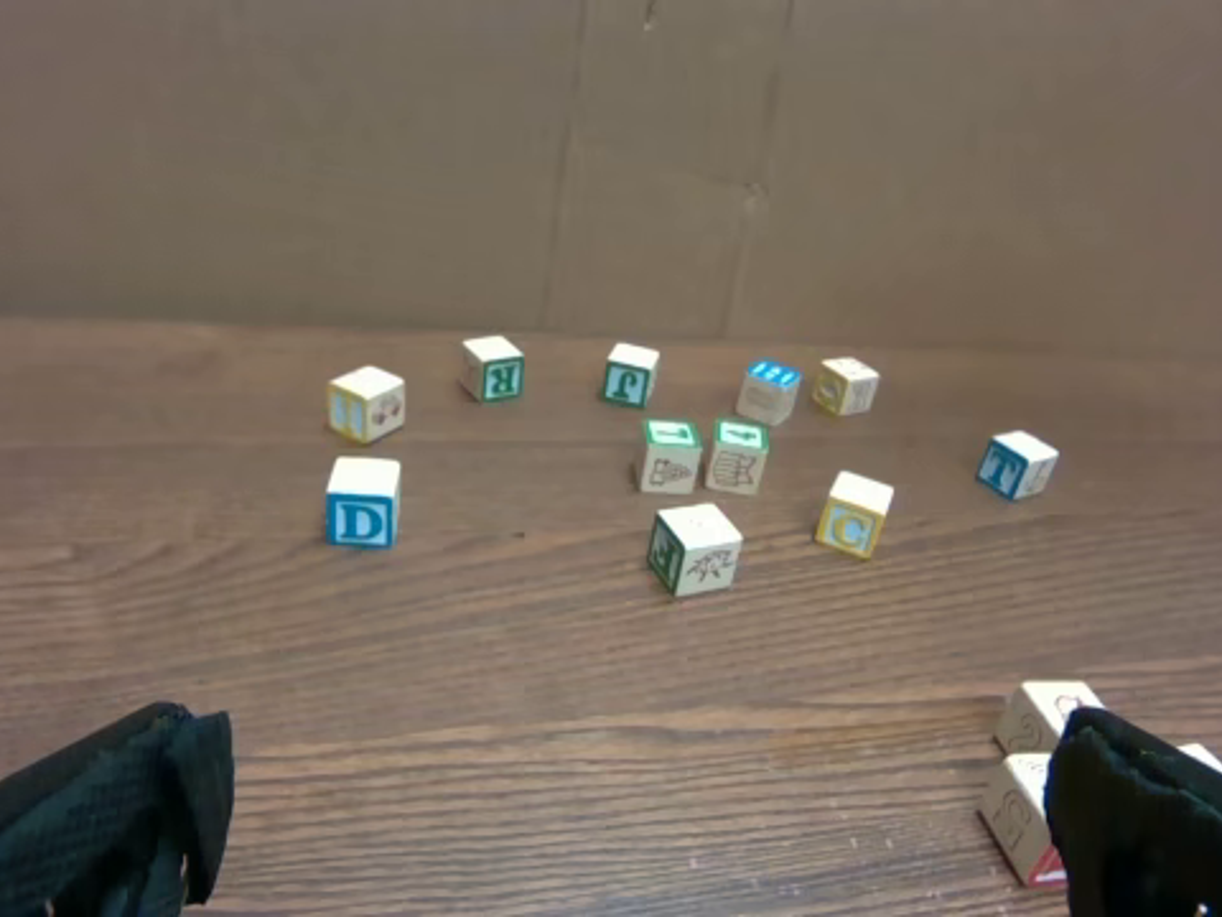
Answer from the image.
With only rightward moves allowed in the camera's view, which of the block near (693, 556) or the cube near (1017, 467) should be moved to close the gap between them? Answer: the block
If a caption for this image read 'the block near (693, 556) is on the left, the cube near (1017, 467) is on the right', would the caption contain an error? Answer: no
